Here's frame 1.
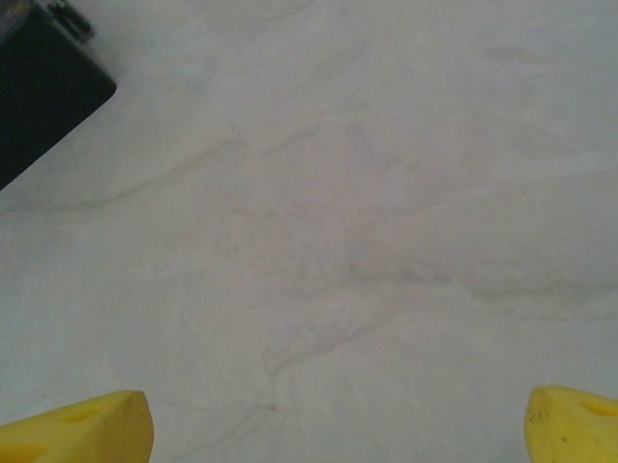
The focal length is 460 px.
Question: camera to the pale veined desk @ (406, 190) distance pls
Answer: approximately 26.6 centimeters

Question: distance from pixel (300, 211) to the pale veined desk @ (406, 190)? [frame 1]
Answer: approximately 6.6 centimeters

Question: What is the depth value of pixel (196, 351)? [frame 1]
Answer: approximately 27.1 centimeters

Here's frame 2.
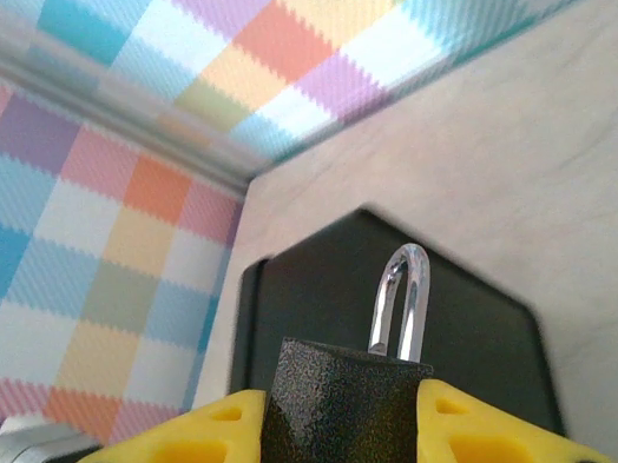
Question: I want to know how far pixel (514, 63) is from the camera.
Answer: approximately 39.9 centimeters

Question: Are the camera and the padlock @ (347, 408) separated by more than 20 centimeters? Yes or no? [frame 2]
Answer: no

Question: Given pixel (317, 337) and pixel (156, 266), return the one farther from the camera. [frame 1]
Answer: pixel (156, 266)

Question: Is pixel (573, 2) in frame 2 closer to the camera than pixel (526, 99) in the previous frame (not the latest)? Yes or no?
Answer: no

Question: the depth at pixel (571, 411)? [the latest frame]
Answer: approximately 26.0 centimeters

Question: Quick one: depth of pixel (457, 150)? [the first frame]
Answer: approximately 26.5 centimeters

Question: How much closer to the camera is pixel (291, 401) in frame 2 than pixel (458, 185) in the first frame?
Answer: 16.7 centimeters

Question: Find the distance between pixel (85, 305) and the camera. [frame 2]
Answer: approximately 63.0 centimeters

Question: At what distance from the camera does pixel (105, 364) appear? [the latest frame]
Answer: approximately 62.9 centimeters

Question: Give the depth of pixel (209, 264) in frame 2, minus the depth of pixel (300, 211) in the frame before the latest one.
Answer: 46.6 centimeters

